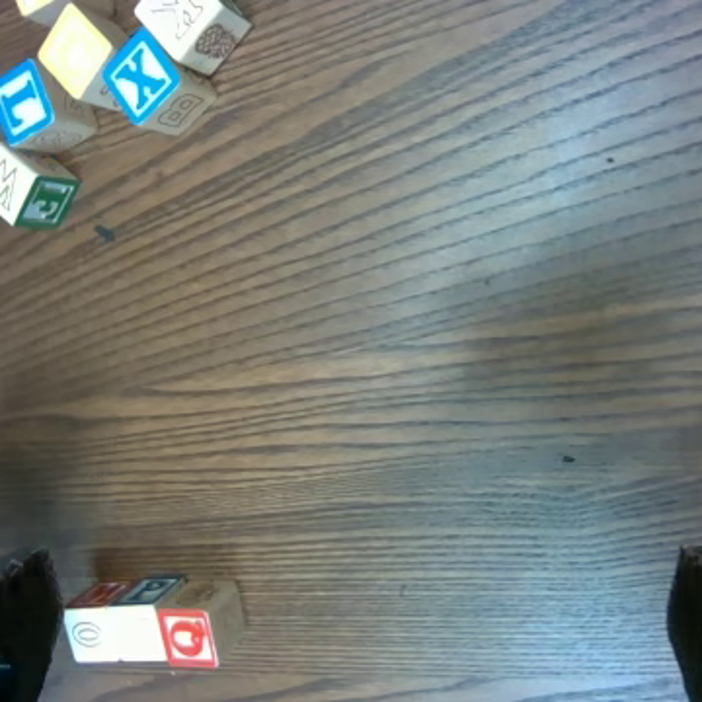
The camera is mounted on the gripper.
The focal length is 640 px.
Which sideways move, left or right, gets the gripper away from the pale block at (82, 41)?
Right.
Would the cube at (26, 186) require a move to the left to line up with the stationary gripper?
No.
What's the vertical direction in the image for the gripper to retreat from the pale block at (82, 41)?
Down.
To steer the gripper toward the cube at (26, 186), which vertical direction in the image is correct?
Up.
